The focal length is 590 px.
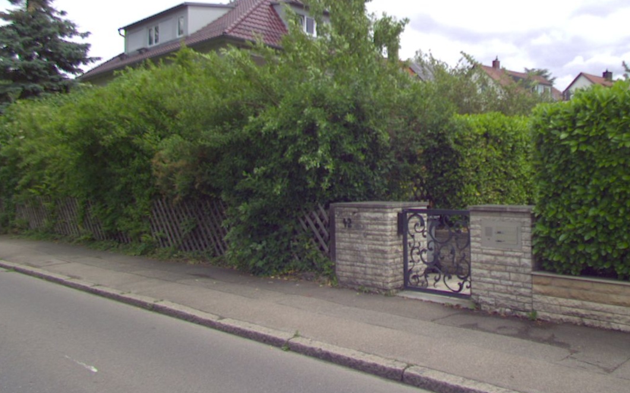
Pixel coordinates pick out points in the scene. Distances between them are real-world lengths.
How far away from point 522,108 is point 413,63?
33.2ft

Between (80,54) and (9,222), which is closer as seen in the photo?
(9,222)

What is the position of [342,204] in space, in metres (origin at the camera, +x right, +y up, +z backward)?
(0.40, -0.11, -8.56)

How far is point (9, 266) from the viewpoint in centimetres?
1212

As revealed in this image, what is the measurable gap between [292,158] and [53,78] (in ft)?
57.8

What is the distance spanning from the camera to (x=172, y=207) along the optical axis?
12037mm

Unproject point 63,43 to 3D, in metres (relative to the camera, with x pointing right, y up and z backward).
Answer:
(-9.63, 5.78, -24.06)

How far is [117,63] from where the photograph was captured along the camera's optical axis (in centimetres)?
3221

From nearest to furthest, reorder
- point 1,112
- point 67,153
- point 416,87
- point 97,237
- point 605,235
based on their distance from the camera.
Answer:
1. point 605,235
2. point 416,87
3. point 97,237
4. point 67,153
5. point 1,112

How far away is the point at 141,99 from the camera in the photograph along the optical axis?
12.8 m

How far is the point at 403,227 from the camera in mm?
7427

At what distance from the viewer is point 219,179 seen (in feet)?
33.8

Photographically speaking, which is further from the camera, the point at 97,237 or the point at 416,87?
the point at 97,237

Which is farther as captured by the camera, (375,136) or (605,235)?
(375,136)

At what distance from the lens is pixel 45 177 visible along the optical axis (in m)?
16.9

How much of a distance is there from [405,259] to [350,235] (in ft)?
2.67

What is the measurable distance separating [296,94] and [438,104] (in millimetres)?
1943

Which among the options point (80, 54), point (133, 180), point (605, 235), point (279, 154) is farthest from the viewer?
point (80, 54)

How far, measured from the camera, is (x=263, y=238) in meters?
9.40

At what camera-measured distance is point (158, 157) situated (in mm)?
11591

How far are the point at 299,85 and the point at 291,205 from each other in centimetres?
177

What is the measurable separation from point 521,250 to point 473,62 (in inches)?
553

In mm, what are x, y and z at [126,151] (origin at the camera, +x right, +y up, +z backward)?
(-3784, 904, -12542)
